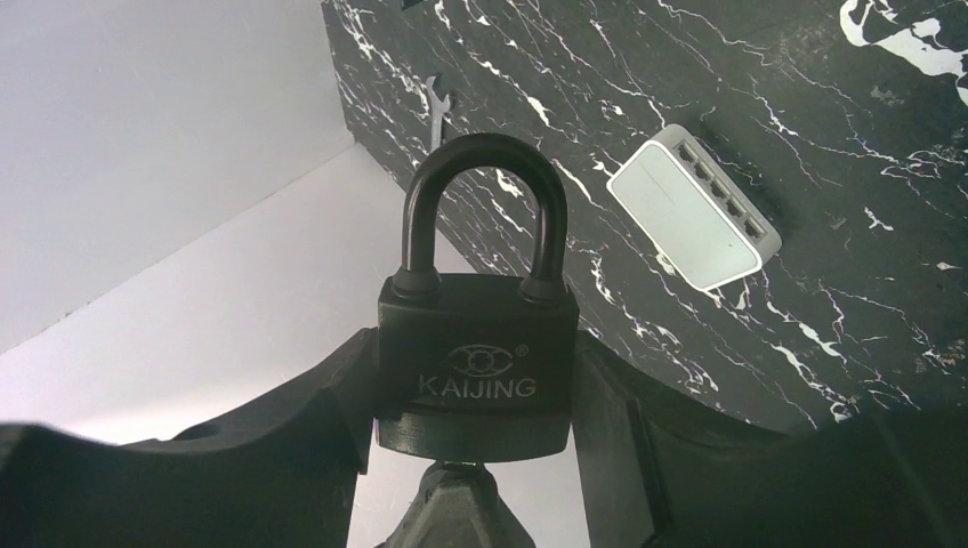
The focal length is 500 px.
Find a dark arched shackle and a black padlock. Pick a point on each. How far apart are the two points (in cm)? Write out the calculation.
Dark arched shackle: at (485, 148), depth ≈ 11.8 cm
Black padlock: at (478, 330), depth ≈ 12.5 cm
Offset across the image ≈ 4.4 cm
Depth offset = 12.5 - 11.8 = 0.7 cm
Straight-line distance = √(offset across the image² + depth offset²) = √(4.4² + 0.7²) = 4.5 cm
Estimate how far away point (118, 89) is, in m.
0.536
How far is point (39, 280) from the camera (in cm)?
64.9
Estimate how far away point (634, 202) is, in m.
0.345
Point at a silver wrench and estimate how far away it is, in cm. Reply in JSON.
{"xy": [438, 103], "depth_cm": 52.0}
